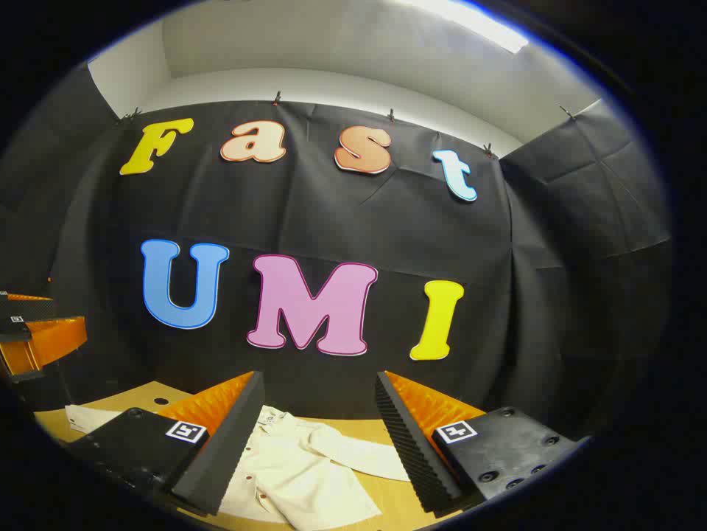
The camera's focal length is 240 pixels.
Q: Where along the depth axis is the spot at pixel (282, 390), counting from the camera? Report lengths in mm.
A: 619 mm
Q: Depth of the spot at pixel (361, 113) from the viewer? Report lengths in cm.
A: 83.6 cm
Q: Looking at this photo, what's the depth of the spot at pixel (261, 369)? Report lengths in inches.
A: 23.8 in
